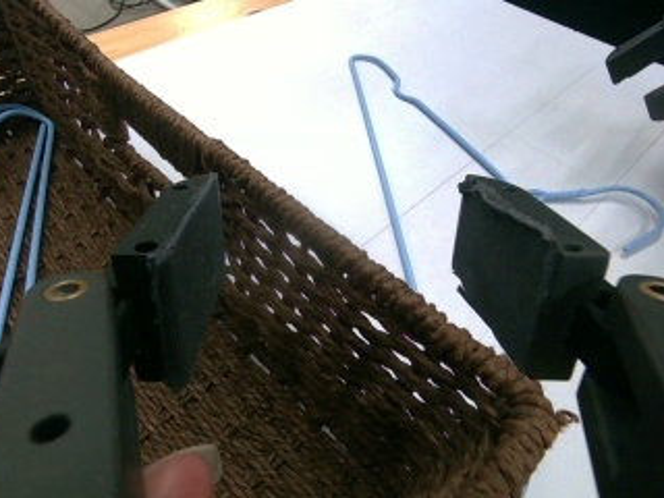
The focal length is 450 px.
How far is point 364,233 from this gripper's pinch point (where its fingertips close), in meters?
0.199

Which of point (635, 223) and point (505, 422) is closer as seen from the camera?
point (505, 422)

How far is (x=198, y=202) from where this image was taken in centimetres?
9.6

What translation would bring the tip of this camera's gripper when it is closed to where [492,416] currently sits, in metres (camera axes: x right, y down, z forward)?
(0.043, 0.049, 0.013)

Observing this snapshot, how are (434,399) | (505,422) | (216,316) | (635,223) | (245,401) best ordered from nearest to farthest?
1. (505,422)
2. (434,399)
3. (245,401)
4. (216,316)
5. (635,223)

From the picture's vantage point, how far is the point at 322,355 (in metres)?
0.180

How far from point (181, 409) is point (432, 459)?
12.3 centimetres

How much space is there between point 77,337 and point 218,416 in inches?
6.60

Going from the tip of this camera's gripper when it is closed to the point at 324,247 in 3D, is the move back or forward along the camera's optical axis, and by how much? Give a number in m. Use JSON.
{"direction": "forward", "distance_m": 0.042}

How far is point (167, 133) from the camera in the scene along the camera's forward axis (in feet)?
0.625

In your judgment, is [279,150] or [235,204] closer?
[235,204]

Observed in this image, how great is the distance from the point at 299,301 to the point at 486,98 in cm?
33.8

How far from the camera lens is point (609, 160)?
1.271 feet

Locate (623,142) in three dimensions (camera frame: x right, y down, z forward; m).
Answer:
(0.256, -0.094, 0.407)

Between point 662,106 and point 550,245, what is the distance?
28.6 cm

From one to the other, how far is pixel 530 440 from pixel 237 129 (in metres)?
0.314

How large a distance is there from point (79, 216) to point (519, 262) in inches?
10.85

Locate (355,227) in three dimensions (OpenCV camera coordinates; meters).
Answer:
(0.016, -0.015, 0.308)

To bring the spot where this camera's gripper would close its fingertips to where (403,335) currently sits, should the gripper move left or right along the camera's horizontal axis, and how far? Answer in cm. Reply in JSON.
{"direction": "right", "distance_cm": 2.3}

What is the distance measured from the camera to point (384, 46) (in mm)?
472

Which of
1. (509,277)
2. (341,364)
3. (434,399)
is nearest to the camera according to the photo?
(509,277)

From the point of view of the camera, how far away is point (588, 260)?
0.078m

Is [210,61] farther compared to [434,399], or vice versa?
[210,61]

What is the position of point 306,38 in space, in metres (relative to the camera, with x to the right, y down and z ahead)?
(-0.028, -0.220, 0.467)

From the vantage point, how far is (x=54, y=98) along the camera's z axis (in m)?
0.279

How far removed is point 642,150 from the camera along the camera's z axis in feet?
1.320

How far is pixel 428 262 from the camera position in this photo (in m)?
0.296
